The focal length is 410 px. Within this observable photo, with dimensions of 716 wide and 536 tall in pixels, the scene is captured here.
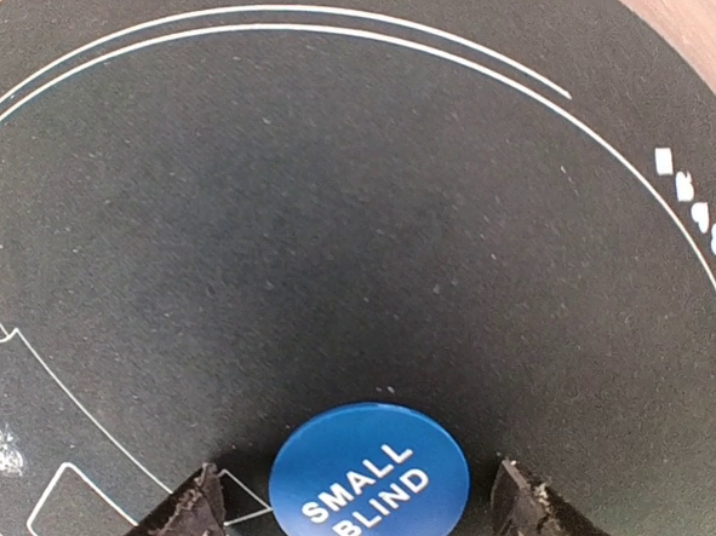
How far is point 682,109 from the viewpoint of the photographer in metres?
0.092

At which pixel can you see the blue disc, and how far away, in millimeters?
(366, 483), 89 millimeters

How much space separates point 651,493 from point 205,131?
0.549ft

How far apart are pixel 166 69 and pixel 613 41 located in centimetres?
12.4

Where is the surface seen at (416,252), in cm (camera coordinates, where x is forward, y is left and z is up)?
(9.1, -1.3, 0.4)

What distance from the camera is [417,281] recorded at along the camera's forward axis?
9.1 cm

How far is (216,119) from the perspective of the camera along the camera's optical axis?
8.9cm

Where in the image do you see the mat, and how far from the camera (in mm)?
(325, 202), 90 mm

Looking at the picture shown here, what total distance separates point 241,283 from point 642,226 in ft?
0.342

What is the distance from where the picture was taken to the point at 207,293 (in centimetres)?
9.0

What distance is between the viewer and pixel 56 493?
0.090 m

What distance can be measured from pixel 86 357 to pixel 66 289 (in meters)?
0.019

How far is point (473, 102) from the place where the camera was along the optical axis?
0.091m

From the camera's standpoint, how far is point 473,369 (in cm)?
9.2

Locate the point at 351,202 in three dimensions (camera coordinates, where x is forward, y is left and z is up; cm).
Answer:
(9.1, 0.1, 1.4)

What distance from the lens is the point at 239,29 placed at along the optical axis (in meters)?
0.089
